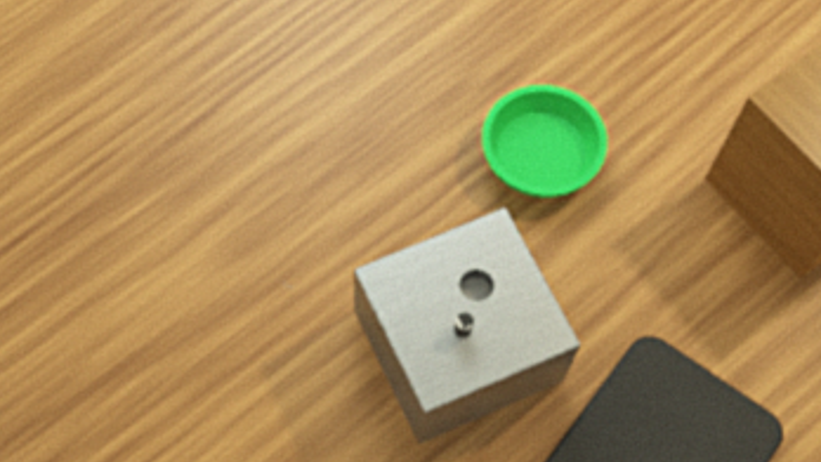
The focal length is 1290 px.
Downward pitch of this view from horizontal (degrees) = 64
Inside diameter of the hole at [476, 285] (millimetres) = 15
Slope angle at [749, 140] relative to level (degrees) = 90
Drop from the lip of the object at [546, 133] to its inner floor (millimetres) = 12
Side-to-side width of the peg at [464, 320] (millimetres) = 8
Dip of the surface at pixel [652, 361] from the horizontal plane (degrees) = 0
